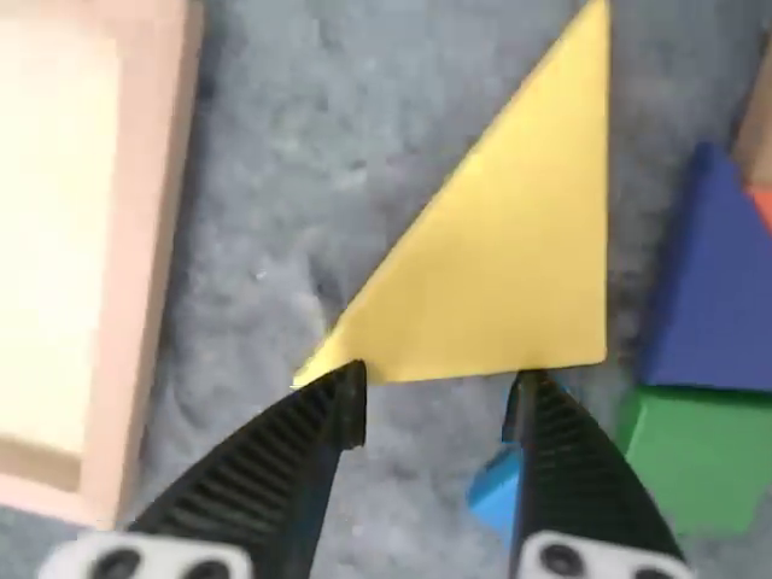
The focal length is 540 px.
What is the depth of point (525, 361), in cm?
11.8
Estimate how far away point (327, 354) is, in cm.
12.0
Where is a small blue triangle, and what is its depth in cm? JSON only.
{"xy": [708, 337], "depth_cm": 11.1}
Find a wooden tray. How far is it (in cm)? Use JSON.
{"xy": [98, 72], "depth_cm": 10.2}
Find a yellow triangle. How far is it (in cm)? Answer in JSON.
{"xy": [491, 286], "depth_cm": 11.1}
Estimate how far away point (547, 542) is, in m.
0.075
